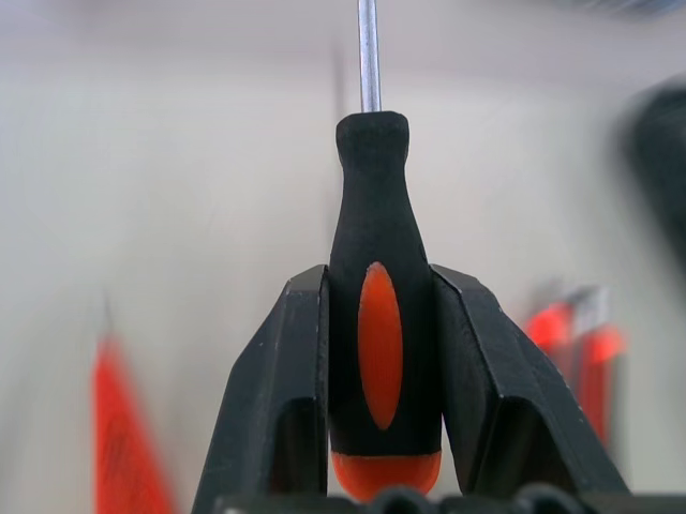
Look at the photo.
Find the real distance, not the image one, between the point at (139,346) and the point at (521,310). 12 centimetres
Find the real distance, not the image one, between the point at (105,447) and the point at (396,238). 9 centimetres
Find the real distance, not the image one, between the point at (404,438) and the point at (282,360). 3 centimetres
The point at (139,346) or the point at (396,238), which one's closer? the point at (396,238)
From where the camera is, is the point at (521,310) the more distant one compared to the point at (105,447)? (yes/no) yes
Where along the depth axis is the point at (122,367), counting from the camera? 12 centimetres
